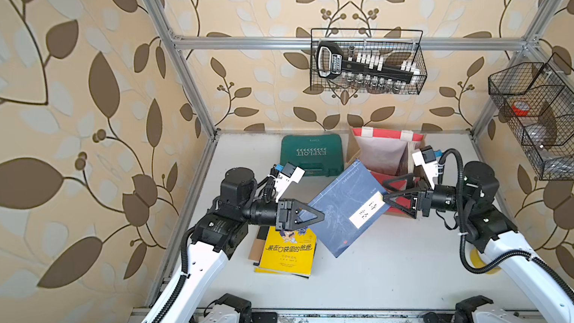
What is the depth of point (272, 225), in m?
0.582
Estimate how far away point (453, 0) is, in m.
0.835
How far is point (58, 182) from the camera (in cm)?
57.0
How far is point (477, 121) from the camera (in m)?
1.193
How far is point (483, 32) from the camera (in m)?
0.914
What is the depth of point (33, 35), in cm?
52.0
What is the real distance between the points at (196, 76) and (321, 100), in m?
0.483
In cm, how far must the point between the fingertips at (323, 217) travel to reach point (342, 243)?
6.9
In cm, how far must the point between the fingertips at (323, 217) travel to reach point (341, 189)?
7.4
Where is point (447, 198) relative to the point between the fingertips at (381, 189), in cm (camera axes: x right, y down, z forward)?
12.9, 1.4, -5.7
